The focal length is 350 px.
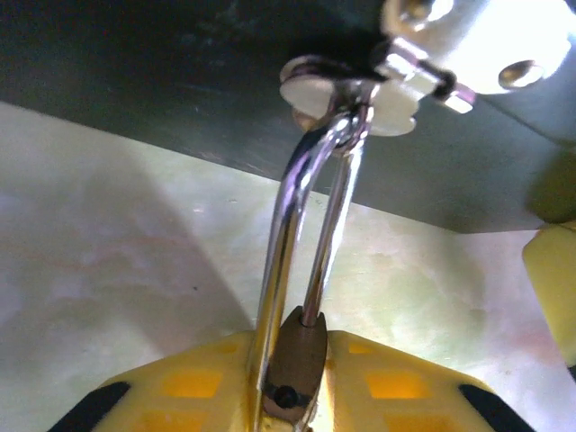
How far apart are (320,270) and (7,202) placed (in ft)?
0.235

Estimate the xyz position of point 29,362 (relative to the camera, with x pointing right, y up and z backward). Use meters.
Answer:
(-0.057, -0.032, -0.077)

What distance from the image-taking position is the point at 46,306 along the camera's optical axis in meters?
0.080

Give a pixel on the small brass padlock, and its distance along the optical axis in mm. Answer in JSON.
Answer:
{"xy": [299, 369], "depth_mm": 75}

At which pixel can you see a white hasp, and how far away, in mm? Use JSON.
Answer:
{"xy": [378, 94], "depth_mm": 55}

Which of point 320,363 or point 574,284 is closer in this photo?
point 320,363

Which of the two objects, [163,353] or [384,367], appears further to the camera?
[163,353]

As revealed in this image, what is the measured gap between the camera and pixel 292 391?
7.2 centimetres

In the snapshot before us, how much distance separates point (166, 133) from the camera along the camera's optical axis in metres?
0.086

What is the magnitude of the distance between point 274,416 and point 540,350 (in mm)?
173

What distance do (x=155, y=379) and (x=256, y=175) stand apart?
0.206ft

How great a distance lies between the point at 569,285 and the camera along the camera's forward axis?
102mm

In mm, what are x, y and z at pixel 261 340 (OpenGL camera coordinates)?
(-5, -23, -65)

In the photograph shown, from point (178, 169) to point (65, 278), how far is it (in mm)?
38

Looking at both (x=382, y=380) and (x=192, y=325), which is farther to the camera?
(x=192, y=325)

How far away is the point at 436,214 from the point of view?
0.126 m

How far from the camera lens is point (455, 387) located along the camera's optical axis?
63 millimetres

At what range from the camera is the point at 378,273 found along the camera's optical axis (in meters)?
0.130

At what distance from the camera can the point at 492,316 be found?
161mm
